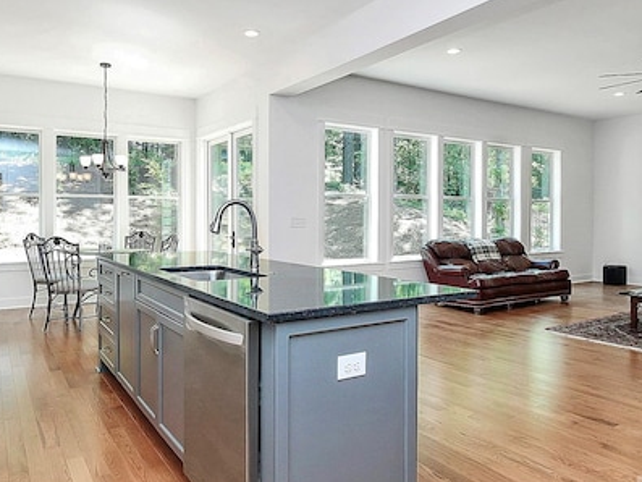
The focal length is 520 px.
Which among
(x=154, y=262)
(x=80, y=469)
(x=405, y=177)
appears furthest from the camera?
(x=405, y=177)

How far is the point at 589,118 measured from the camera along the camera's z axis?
954 cm

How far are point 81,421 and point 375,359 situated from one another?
6.55 feet

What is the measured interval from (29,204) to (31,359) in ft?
9.92

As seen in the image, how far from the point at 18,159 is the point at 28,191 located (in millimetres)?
421

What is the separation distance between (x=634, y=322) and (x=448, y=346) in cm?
212

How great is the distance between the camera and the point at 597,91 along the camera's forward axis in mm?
7448

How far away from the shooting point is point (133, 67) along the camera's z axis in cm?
585

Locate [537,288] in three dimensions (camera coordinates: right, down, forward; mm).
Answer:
(2846, 620, 7103)

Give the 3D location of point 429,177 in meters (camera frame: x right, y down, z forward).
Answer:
(1.56, -0.94, 7.67)

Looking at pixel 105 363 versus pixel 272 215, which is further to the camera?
pixel 272 215

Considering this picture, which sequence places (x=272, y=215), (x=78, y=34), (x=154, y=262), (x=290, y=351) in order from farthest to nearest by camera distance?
(x=272, y=215) → (x=78, y=34) → (x=154, y=262) → (x=290, y=351)

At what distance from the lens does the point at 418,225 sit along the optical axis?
762cm

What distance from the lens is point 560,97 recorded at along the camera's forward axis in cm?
787

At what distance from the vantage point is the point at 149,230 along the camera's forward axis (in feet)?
24.2

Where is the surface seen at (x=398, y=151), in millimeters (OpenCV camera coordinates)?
(1074, -1271, 7353)

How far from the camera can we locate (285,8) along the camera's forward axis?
4.34m

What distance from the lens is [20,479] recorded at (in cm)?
228

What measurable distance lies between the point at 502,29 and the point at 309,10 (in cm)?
190

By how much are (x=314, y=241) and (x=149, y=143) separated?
9.74ft

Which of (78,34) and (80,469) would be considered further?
(78,34)

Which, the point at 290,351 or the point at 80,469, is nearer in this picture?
the point at 290,351

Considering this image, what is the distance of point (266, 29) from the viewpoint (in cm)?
481
